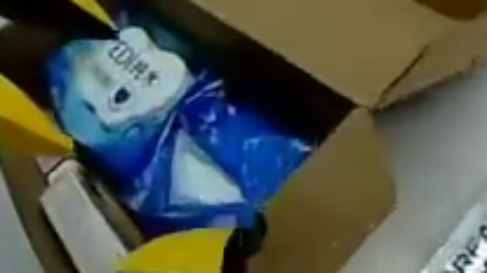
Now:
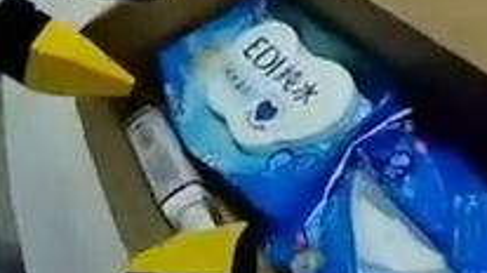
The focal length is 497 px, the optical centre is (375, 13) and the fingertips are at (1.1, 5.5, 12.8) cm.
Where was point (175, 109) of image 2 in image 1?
[58, 106]
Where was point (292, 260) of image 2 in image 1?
[131, 198]
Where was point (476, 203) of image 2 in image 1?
[259, 143]
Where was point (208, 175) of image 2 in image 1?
[80, 151]
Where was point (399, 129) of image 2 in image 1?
[213, 96]
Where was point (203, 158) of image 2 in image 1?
[78, 139]
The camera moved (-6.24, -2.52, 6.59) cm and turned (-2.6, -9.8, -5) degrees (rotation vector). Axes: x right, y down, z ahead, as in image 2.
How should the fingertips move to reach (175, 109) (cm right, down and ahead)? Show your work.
In image 1: (58, 106)
Lens distortion: too large to triangulate
Estimated depth ≈ 30.2 cm
Right of the camera ≈ -13.1 cm
Down from the camera ≈ 6.3 cm
Offset = (right, down, depth) - fingertips = (-13.1, 6.3, 30.2) - (1.1, 5.5, 12.8) = (-14.2, 0.8, 17.4) cm
Would the fingertips close on that exact spot? no
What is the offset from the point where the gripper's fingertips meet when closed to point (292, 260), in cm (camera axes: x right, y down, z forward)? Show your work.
In image 1: (131, 198)
Lens distortion: large, but it has little effect on this depth
With the camera's turn undone = (131, 198) rotated by (2.6, 9.8, 5) degrees = (219, 145)
Parallax in y = 145 - 260 = -115 px
Pixels from centre = 145 - 13 = 132 px
Depth = (focal length × move down - pixels from centre × move ahead) / parallax = (497 × (-2.52) - 132 × 6.59) / (-115) = (-1252.44 - 869.88) / (-115) = -2122.32 / (-115) = 18.5 cm
Right of the camera ≈ -3.4 cm
Down from the camera ≈ 10.2 cm
Offset = (right, down, depth) - fingertips = (-3.4, 10.2, 18.5) - (1.1, 5.5, 12.8) = (-4.5, 4.7, 5.7) cm
Would the fingertips close on that exact spot? no
